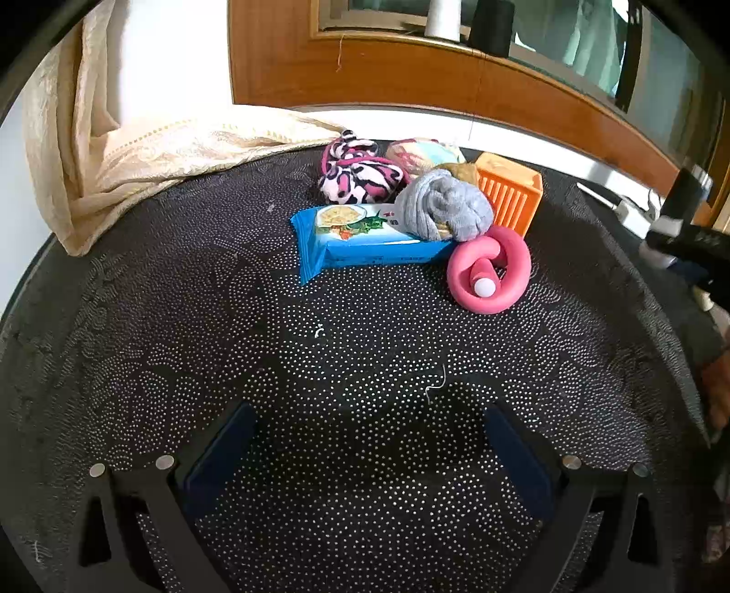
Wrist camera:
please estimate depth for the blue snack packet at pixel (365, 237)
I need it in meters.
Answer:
Close to 0.152 meters.
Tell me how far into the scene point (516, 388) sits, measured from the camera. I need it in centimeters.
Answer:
Looks like 12.3 centimeters.
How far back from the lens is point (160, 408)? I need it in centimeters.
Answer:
Roughly 10.6 centimeters from the viewpoint.
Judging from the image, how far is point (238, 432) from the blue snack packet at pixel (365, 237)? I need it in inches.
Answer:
They're about 4.6 inches apart.
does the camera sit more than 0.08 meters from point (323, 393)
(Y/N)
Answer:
Y.
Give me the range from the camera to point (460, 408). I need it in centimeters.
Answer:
I'd say 11.6 centimeters.
